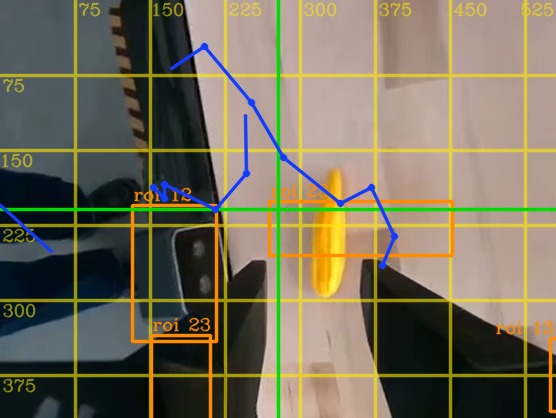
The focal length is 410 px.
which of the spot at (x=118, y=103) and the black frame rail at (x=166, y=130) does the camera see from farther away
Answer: the spot at (x=118, y=103)
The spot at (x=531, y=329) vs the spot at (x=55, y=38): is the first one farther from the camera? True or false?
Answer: false
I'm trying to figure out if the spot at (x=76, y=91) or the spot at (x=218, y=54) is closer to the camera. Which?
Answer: the spot at (x=218, y=54)
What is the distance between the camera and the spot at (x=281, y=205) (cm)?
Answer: about 22.6 cm
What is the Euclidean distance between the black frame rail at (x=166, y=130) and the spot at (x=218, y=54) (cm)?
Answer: about 5.4 cm
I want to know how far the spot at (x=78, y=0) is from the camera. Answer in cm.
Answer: about 123.9 cm
